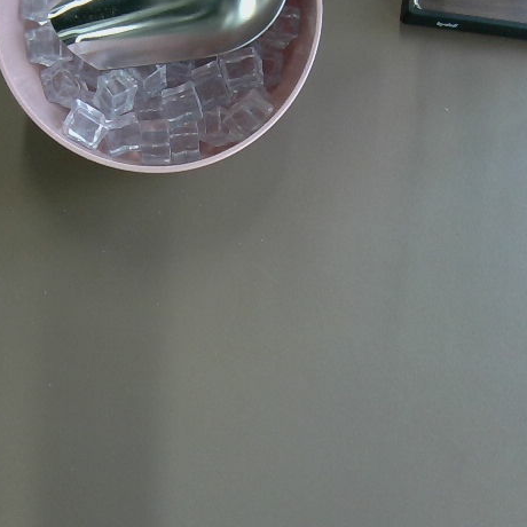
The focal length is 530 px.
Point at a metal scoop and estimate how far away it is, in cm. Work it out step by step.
Location: (118, 22)
Opposite edges: (52, 22), (270, 22)
Size in pixels = 270 - 52 = 218 px
Actual size ≈ 13.3 cm
Depth = focal length * actual size / size in pixels = 530 * 13.3 / 218 = 32.3 cm
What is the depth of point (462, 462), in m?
0.390
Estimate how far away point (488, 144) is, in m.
0.403
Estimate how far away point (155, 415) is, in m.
0.394
